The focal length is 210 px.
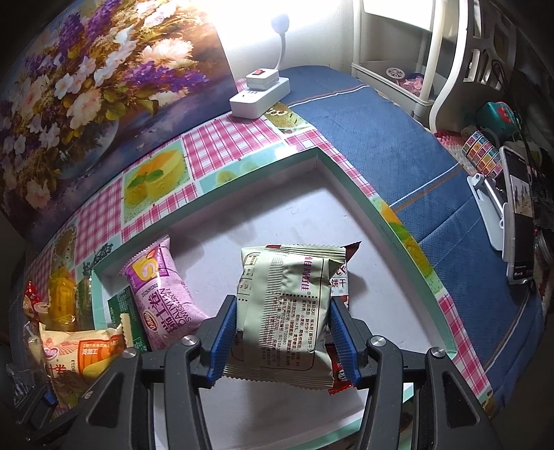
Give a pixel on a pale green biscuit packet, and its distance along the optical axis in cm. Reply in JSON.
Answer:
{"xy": [284, 312], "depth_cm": 10.5}

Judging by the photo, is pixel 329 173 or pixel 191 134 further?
pixel 191 134

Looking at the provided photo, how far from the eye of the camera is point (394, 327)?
147mm

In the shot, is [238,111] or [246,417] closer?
[246,417]

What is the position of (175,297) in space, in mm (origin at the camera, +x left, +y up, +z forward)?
(81, -41, 144)

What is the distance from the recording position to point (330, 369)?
0.096 metres

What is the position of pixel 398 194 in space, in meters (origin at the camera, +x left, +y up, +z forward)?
(-0.127, 0.054, 0.199)

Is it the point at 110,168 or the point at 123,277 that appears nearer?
the point at 123,277

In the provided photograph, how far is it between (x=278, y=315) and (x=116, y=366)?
8.1 centimetres

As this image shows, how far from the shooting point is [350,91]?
11.57 inches

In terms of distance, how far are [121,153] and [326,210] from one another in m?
0.338

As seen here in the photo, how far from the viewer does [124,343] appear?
9.5 cm

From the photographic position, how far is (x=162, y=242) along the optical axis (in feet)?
0.589

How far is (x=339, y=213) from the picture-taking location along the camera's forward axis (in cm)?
19.4

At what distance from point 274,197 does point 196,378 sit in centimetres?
17.6

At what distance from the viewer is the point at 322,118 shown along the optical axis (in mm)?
260

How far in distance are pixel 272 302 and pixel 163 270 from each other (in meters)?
0.106

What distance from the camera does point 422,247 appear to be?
0.172m
